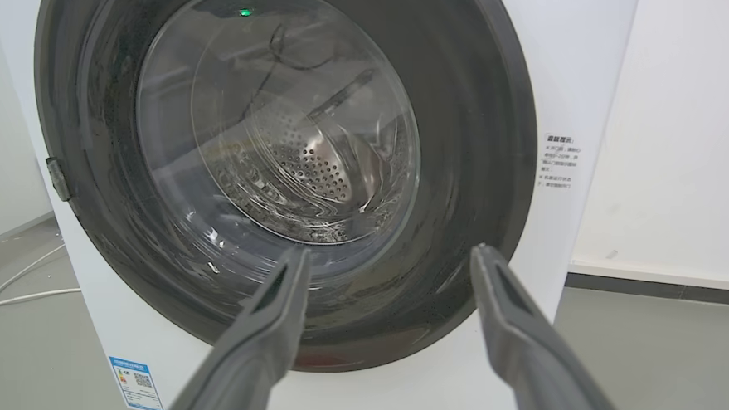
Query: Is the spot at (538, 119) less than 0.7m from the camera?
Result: Yes
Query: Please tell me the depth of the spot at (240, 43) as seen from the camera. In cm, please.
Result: Maybe 42.2cm.
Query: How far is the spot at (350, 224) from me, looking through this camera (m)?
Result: 0.475m, roughly.
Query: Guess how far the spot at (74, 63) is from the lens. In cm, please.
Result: Close to 41.2cm.
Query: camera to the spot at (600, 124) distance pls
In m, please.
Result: Close to 0.340m.
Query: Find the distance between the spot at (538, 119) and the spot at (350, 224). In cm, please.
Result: ~22.8cm
